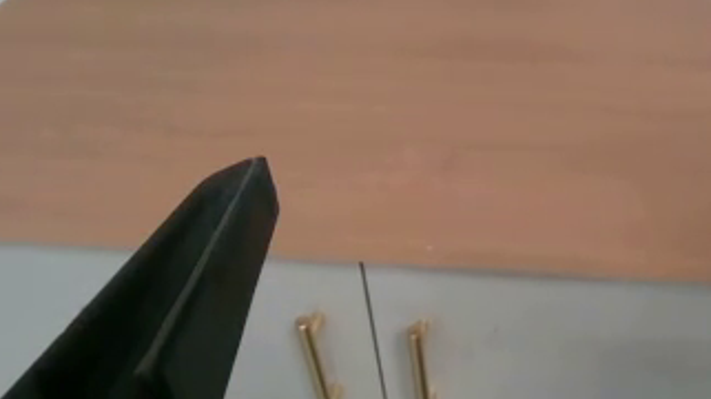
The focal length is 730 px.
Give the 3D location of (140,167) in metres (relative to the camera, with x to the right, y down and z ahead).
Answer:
(-0.146, -0.022, 0.542)

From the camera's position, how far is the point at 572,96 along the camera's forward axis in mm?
560

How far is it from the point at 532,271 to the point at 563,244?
0.025m

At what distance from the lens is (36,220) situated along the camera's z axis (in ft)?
1.677

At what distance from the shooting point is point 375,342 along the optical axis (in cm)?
53.6

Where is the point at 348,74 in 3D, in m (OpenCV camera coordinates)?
(-0.003, -0.104, 0.615)

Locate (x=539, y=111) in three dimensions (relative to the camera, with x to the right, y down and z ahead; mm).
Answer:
(143, -68, 547)

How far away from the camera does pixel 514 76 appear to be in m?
0.592

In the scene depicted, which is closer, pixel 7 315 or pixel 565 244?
pixel 565 244

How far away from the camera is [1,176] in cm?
55.3

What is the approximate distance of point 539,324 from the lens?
0.487m

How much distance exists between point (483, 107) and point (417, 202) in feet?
0.409

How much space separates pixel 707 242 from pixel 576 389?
6.91 inches

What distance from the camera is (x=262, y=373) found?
59.2 centimetres

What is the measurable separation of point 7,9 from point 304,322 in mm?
475

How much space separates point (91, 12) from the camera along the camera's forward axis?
2.471 feet

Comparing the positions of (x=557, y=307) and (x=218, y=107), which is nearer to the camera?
(x=557, y=307)

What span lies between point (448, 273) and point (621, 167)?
0.474 ft

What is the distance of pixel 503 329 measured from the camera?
0.496m

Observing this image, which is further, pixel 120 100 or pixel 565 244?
pixel 120 100

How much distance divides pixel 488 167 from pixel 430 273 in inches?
3.48
